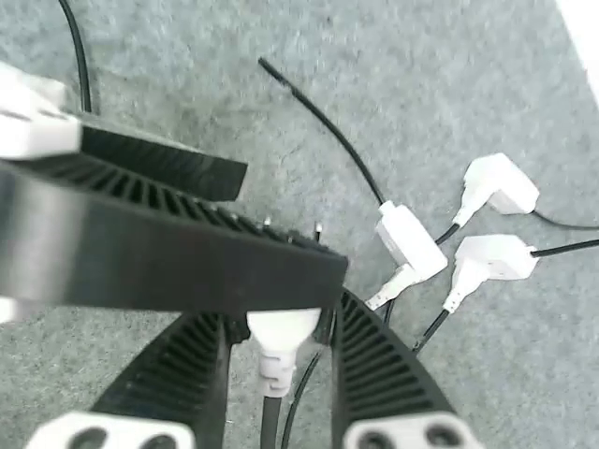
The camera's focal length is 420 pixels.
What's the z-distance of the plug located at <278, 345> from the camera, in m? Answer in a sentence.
The camera is 0.114 m from the plug located at <278, 345>.
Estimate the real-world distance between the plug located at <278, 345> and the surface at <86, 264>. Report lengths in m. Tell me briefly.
Roughly 0.059 m.
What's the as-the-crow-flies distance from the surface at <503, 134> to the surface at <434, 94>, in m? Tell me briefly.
roughly 0.068 m
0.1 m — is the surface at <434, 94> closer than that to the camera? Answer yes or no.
no
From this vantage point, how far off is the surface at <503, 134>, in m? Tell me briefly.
Roughly 0.335 m from the viewpoint.
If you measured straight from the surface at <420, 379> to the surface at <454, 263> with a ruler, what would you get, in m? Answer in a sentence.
The distance is about 0.239 m.
